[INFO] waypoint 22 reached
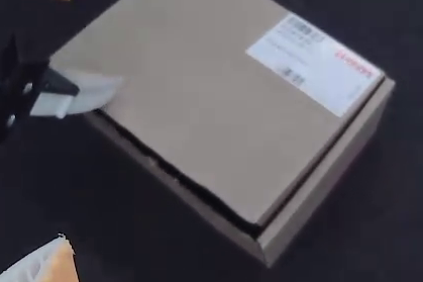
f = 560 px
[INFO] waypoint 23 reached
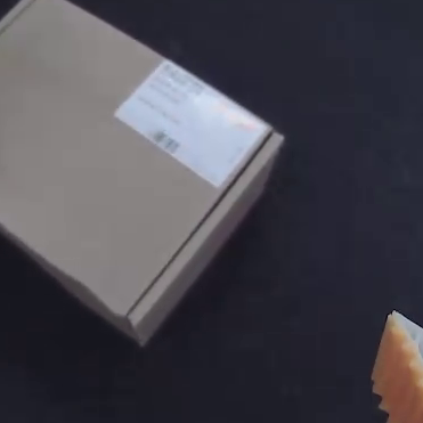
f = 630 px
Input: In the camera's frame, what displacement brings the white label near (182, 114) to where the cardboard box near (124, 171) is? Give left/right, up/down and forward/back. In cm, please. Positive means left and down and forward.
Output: (3, 3, -1)
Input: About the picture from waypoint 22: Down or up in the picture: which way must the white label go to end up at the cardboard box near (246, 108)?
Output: down
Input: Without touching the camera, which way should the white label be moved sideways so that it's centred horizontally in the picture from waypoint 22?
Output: left
